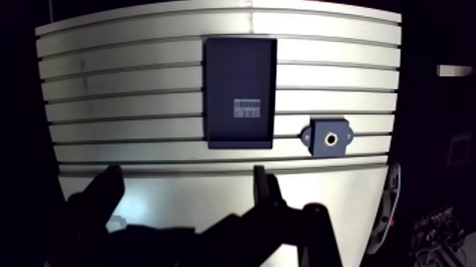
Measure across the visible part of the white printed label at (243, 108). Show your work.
Real span ≈ 5.0 cm
Opposite edges: (234, 108), (260, 108)
Span in pixels = 260 − 234 = 26 px
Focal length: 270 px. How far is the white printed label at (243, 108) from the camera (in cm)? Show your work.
Distance = focal length × real span ÷ span in pixels = 270 × 5.0 ÷ 26 = 51.9 cm
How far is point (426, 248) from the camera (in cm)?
168.9
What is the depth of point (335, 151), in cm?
53.9
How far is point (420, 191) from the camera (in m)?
1.752
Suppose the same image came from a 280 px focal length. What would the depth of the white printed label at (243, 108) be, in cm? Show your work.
Distance = focal length × real span ÷ span in pixels = 280 × 5.0 ÷ 26 = 53.8 cm
